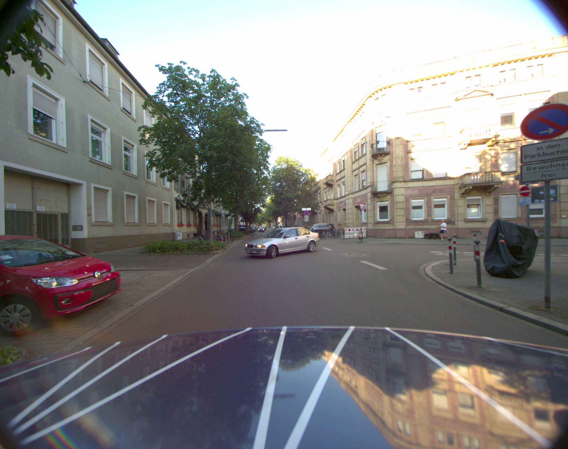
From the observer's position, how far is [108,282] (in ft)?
13.2

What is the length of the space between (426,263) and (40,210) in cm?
1676

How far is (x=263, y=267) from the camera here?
7.98m

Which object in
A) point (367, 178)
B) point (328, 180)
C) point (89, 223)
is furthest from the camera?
point (328, 180)

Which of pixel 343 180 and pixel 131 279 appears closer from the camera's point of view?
pixel 131 279

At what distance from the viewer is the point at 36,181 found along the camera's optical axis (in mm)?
8712

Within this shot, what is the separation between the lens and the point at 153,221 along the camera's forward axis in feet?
55.5

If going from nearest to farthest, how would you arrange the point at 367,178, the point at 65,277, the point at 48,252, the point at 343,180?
1. the point at 65,277
2. the point at 48,252
3. the point at 367,178
4. the point at 343,180

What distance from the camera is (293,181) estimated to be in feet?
112

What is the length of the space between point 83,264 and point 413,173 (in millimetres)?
21474

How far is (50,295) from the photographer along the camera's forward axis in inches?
122

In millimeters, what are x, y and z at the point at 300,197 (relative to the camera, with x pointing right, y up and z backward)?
(2162, 4160, -28822)

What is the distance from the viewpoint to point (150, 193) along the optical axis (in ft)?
53.5

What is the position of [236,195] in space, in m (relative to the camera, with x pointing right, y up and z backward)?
(-6.15, 3.95, -25.08)

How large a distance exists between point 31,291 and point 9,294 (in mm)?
249

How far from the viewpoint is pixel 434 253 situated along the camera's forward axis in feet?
34.4

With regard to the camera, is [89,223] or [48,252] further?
[89,223]

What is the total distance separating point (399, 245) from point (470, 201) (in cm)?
729

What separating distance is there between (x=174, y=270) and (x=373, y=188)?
18.0 metres

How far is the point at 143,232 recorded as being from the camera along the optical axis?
15.3 metres

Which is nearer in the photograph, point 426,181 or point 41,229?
point 41,229

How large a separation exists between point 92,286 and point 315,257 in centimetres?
815

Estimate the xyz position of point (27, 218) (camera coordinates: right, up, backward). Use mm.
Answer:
(-10836, 329, -8389)
